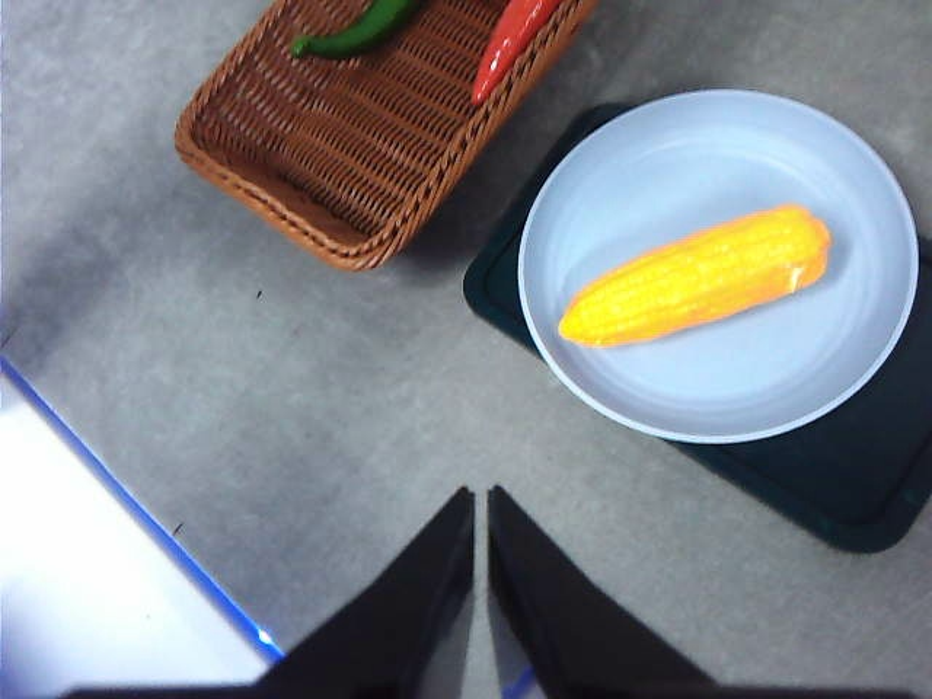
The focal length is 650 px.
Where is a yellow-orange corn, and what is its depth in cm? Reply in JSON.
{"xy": [698, 275], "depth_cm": 32.6}
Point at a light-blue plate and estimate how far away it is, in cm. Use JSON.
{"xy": [685, 162], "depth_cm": 39.0}
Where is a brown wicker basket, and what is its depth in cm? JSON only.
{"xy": [345, 139], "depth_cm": 45.4}
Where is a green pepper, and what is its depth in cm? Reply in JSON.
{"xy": [357, 29], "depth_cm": 44.9}
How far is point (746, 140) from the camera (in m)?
0.38
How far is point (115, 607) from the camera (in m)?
0.40
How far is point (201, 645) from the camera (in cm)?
38.2
